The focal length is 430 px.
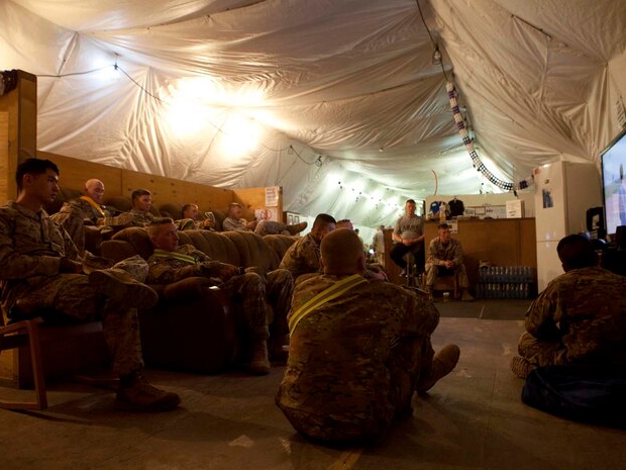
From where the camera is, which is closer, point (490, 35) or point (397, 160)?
point (490, 35)

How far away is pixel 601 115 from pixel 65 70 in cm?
580

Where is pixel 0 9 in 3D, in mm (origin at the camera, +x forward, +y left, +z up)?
(4321, 3153, 2272)

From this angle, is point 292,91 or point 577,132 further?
point 292,91

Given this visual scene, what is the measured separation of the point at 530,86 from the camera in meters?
4.41

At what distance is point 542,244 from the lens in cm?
627

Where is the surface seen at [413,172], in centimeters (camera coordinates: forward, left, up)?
(1160, -271, 169)

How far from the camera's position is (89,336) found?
294cm

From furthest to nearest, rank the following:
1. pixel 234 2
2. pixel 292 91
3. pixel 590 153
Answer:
pixel 292 91
pixel 590 153
pixel 234 2

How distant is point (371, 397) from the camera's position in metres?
1.54

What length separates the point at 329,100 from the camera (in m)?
6.97

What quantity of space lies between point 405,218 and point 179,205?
3768 millimetres

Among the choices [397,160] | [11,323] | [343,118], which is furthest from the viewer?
[397,160]

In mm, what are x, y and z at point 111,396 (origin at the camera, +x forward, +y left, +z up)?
(2366, 1112, -891)

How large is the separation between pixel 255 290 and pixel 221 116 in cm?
543

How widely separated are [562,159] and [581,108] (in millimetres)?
2086

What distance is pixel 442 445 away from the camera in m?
1.65

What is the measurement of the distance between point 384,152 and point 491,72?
475cm

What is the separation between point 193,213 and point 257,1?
298cm

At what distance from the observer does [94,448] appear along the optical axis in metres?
1.69

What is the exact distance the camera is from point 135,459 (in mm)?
1585

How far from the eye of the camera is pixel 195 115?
719 cm

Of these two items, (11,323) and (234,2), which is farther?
(234,2)
